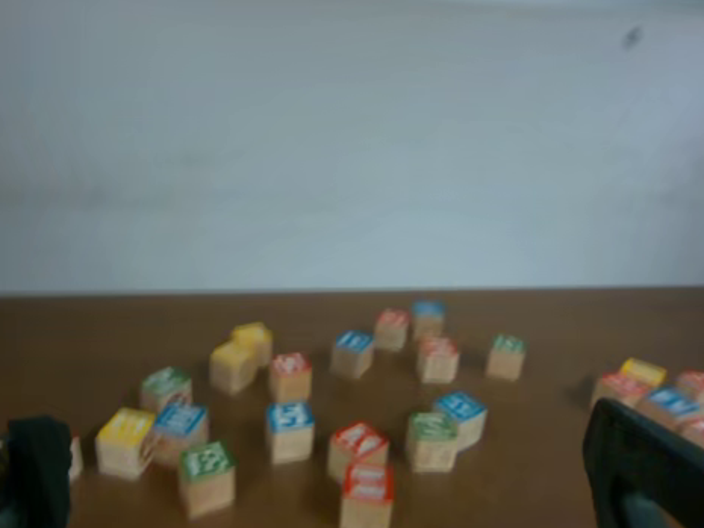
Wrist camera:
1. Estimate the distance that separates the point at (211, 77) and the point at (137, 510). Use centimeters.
43.0cm.
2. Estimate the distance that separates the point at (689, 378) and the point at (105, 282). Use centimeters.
63.6cm.
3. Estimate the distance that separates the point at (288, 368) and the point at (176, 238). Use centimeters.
25.9cm.
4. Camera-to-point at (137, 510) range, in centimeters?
31.3cm.
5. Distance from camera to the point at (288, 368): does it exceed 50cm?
No.
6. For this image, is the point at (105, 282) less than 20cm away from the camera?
No.
